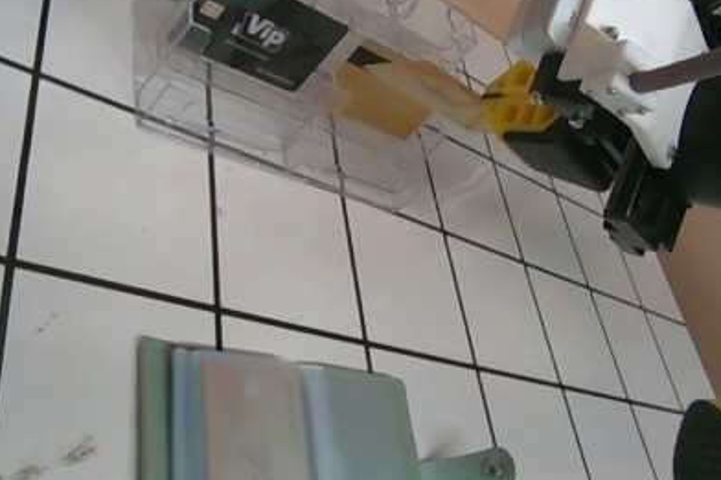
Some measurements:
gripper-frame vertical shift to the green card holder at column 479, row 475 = down by 231mm
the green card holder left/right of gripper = right
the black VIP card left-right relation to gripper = left
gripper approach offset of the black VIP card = 317mm
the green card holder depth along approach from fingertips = 192mm
